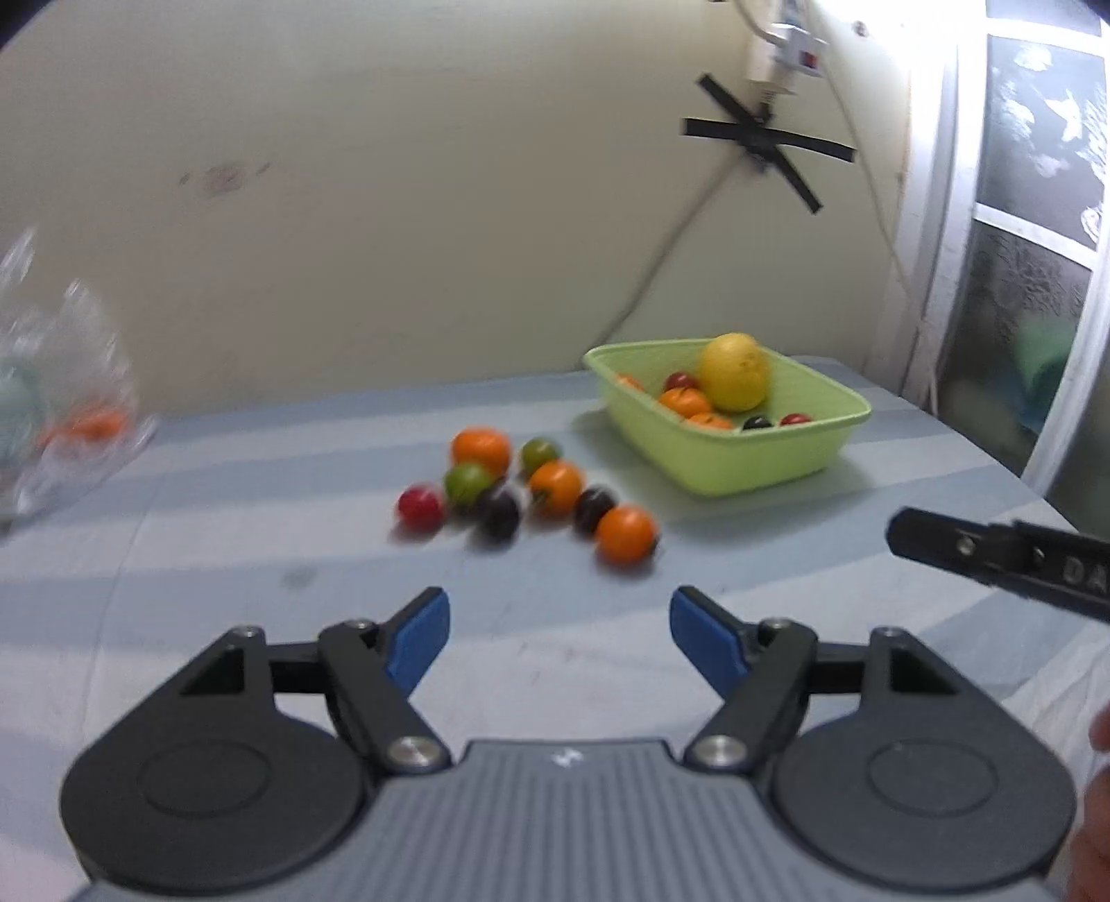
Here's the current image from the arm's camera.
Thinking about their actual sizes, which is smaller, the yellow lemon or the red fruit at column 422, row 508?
red fruit

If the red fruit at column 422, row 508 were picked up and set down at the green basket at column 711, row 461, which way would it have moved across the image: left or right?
right

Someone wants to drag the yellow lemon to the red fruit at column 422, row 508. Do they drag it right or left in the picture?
left

